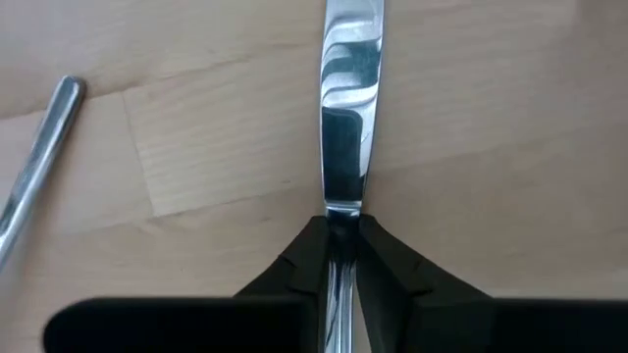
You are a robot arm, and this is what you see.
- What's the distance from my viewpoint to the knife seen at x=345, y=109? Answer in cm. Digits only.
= 9.9
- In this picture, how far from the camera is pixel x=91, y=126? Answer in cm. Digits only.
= 11.0
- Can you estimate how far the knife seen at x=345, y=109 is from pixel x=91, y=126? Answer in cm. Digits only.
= 8.8
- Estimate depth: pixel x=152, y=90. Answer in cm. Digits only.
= 10.6
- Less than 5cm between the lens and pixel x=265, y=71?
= no
